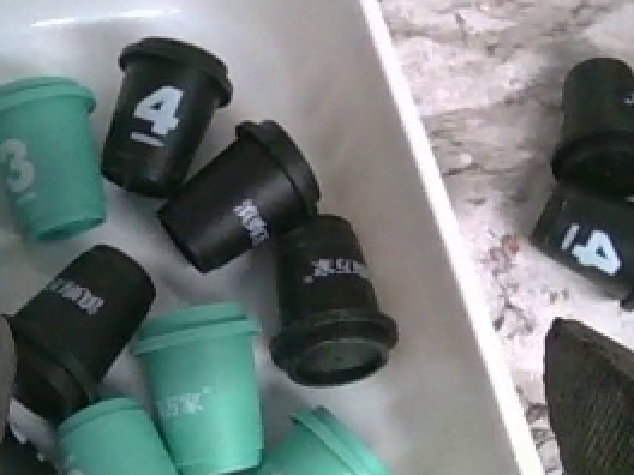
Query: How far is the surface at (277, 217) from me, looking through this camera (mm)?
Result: 272 millimetres.
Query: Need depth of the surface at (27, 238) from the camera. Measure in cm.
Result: 27.9 centimetres.
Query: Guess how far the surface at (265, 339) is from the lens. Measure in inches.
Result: 11.1 inches.
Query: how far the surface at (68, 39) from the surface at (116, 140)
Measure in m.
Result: 0.052 metres.
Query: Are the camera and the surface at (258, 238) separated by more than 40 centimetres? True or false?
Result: False.
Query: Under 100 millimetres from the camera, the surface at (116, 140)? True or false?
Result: False.
